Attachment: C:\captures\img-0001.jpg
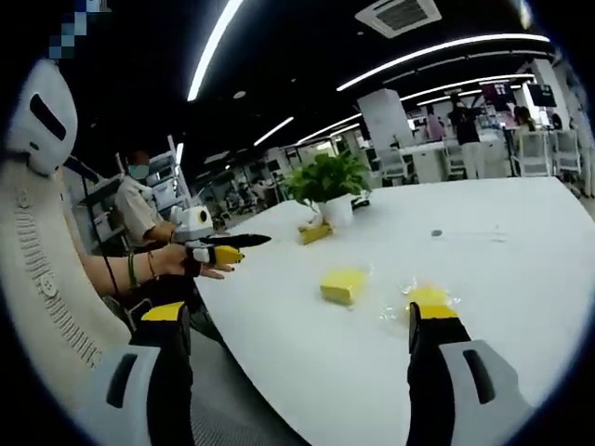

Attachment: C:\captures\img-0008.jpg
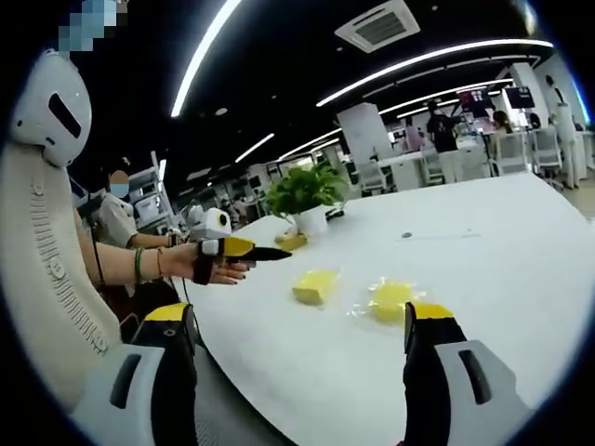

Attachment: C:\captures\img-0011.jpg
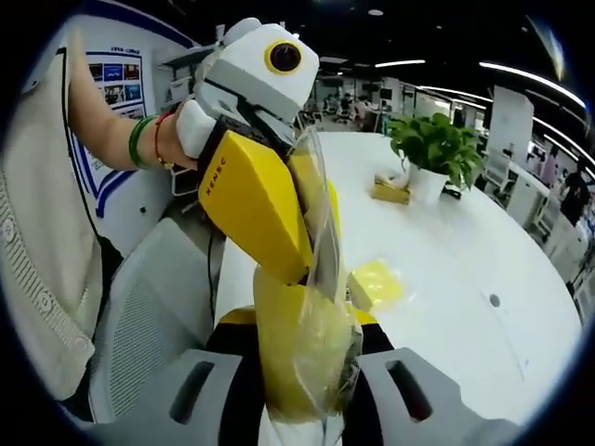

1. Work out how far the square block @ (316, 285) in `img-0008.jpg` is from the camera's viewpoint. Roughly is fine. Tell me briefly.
I'd estimate 44cm.
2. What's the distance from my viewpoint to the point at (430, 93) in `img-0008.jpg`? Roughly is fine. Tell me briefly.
I'd estimate 422cm.
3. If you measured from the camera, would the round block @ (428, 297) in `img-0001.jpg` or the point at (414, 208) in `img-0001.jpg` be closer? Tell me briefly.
The round block @ (428, 297) in `img-0001.jpg`, I think.
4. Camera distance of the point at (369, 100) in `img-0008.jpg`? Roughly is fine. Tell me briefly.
513cm.
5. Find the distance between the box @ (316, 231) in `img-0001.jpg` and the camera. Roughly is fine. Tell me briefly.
Depth: 81cm.
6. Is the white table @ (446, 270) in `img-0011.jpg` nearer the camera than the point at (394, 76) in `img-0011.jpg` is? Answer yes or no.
yes
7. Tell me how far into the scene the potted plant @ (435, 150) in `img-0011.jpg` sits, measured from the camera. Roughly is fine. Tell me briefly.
About 42cm from the camera.
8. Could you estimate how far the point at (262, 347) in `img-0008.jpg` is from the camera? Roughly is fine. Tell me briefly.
It's 34cm away.
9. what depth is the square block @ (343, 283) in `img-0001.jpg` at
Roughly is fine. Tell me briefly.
Roughly 41cm.
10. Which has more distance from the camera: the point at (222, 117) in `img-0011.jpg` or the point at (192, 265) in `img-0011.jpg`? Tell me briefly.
The point at (192, 265) in `img-0011.jpg`, it's more distant.
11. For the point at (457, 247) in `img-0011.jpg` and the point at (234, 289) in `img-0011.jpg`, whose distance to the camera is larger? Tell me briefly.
The point at (457, 247) in `img-0011.jpg` is the more distant one.
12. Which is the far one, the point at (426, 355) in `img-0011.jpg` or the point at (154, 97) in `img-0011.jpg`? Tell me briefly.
The point at (154, 97) in `img-0011.jpg`, I'd say.
